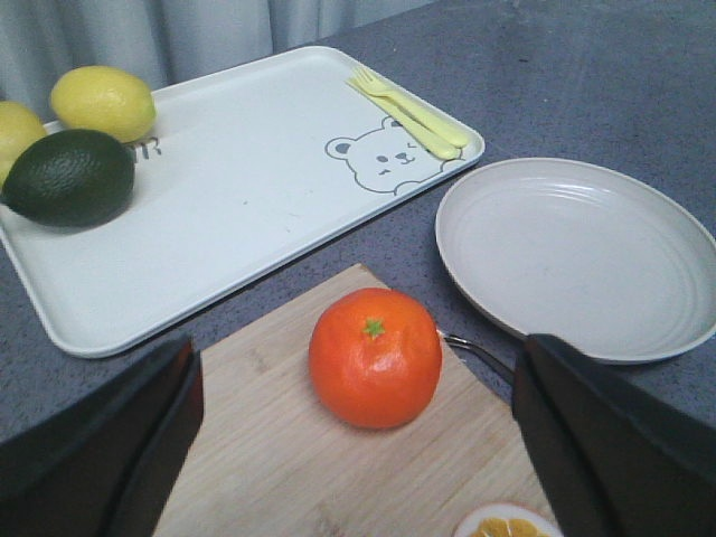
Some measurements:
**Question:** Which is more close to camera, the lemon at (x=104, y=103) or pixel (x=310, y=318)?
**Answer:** Pixel (x=310, y=318).

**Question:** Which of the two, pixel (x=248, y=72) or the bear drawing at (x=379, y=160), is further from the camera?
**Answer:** Pixel (x=248, y=72).

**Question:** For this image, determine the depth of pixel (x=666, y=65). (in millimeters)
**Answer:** 654 mm.

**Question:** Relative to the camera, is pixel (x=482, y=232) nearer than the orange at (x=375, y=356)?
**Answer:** Nope.

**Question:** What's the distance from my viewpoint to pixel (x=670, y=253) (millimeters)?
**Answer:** 410 mm.

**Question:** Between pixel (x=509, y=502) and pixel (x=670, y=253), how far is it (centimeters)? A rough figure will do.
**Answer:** 24 cm.

